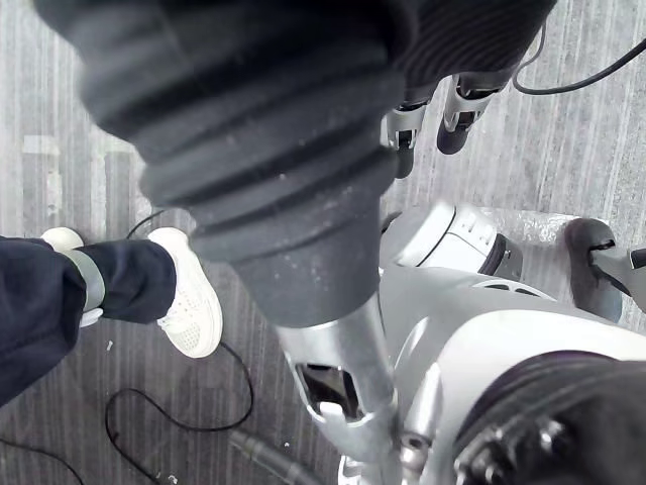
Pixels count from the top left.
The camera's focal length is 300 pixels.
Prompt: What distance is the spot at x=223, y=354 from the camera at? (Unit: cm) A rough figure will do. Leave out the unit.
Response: 66

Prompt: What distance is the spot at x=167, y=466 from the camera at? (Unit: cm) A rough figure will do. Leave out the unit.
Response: 72

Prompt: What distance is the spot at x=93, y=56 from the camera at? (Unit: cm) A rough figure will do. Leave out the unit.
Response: 4

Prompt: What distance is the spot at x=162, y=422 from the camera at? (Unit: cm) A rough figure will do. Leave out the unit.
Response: 70

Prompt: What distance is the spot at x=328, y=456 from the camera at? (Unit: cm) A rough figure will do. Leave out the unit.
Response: 67

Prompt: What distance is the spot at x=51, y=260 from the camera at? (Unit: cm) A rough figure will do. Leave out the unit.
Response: 36

